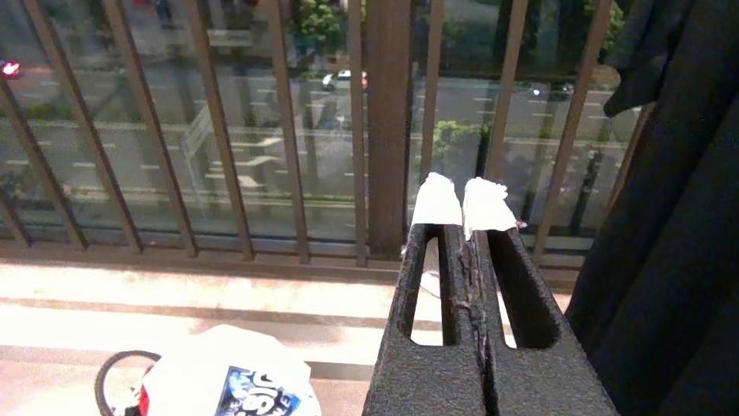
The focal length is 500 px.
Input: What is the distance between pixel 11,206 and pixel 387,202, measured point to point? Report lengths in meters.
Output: roughly 0.827 m
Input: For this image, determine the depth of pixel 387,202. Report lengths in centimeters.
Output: It's about 104.2 cm away.
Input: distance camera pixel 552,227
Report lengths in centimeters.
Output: Approximately 104.9 cm.
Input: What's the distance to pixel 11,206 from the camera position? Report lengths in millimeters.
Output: About 1161 mm.
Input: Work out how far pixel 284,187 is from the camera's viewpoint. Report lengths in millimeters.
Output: The depth is 1063 mm.
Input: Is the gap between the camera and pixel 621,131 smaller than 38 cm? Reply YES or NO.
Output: NO
